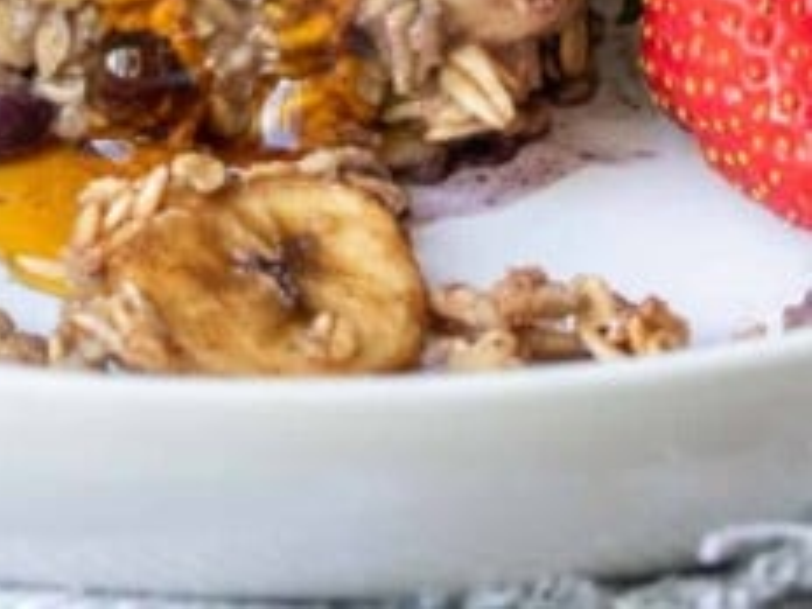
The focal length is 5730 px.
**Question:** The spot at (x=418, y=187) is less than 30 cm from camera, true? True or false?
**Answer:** False

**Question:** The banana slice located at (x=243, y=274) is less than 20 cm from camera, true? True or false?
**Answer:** False

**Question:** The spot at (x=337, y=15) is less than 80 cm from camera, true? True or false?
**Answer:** True

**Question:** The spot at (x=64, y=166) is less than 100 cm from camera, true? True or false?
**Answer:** True

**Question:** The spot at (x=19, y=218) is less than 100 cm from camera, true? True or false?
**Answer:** True

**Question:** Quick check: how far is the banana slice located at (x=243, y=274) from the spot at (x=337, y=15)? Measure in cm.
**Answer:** 3.0 cm

